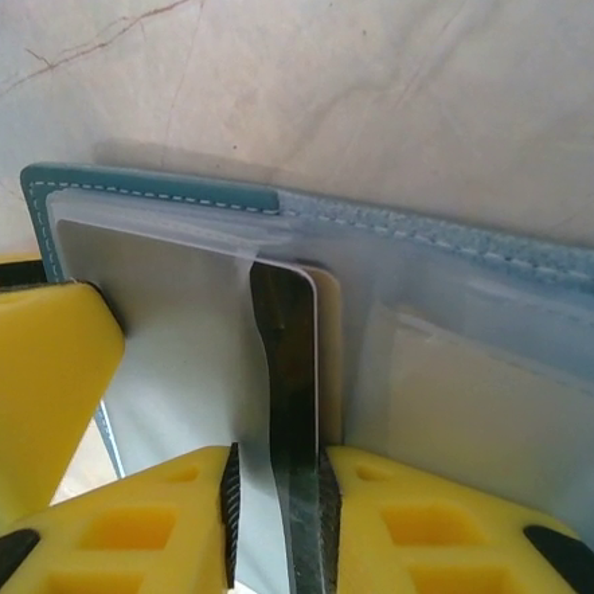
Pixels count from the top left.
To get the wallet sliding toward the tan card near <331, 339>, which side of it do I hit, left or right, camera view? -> right
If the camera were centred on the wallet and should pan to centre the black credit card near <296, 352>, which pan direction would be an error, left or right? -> right
